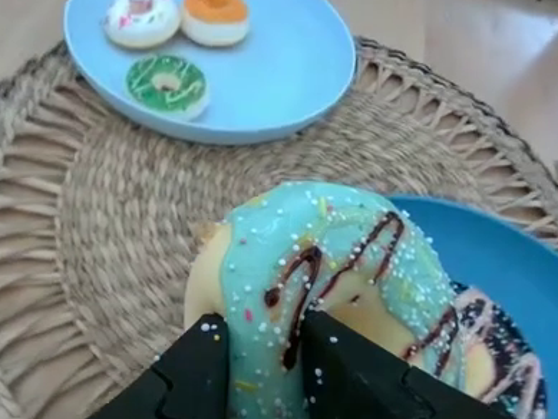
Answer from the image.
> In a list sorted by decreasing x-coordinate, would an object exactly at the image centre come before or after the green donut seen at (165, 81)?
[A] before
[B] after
A
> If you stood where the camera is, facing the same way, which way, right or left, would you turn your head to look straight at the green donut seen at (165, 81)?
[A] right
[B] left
B
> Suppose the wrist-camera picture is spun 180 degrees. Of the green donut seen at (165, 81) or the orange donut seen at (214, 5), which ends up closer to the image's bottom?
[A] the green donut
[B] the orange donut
B
